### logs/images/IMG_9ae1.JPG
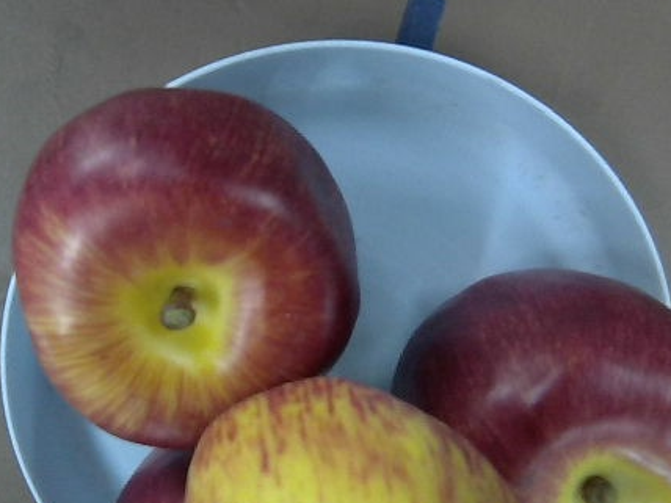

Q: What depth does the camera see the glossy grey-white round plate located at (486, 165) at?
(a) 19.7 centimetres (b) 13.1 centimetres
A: (a) 19.7 centimetres
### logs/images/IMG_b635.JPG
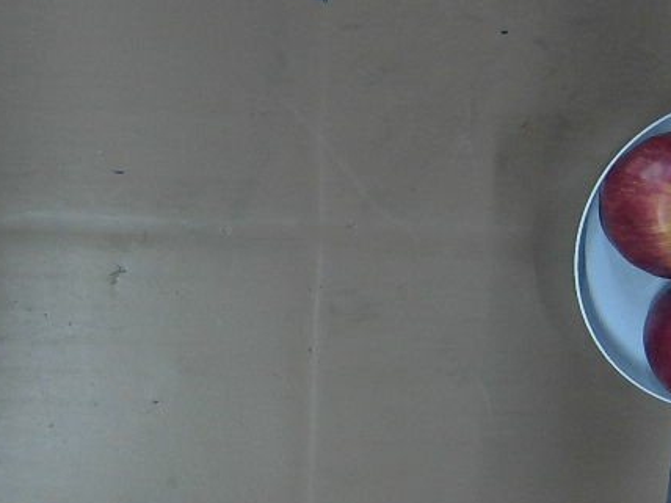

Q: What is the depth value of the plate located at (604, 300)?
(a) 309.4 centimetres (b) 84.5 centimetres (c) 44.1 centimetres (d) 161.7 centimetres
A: (c) 44.1 centimetres
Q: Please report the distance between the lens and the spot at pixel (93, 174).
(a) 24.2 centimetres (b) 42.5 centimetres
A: (b) 42.5 centimetres
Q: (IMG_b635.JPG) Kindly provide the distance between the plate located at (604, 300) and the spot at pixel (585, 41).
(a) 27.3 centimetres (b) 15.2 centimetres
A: (b) 15.2 centimetres
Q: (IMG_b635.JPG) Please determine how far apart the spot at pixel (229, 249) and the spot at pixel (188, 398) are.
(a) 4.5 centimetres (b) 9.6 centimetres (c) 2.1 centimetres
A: (b) 9.6 centimetres
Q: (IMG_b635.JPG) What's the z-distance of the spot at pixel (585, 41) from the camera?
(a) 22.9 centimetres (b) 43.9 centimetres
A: (b) 43.9 centimetres
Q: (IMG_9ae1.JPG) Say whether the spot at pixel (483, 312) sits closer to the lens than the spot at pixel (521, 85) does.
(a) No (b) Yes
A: (b) Yes
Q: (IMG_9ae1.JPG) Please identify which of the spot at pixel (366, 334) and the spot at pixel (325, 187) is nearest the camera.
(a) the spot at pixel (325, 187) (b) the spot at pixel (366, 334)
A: (a) the spot at pixel (325, 187)
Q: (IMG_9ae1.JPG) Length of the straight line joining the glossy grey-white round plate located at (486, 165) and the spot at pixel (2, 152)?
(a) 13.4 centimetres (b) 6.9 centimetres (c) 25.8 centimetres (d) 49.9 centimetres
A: (a) 13.4 centimetres
